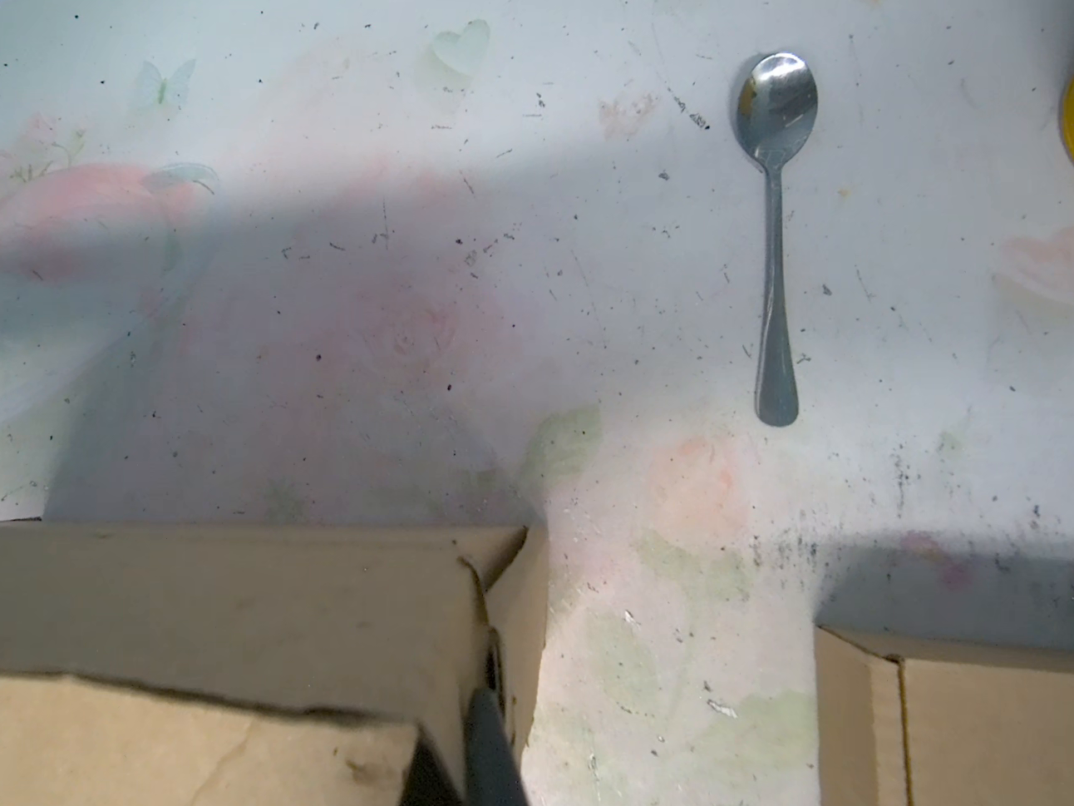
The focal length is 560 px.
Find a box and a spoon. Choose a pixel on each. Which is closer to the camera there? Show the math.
Box: at (999, 761), depth ≈ 17.4 cm
Spoon: at (777, 102), depth ≈ 26.6 cm
Depths: 17.4 < 26.6
Closer: box
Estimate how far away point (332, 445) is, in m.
0.295
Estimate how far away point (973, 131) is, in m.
0.260
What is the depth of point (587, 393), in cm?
27.3
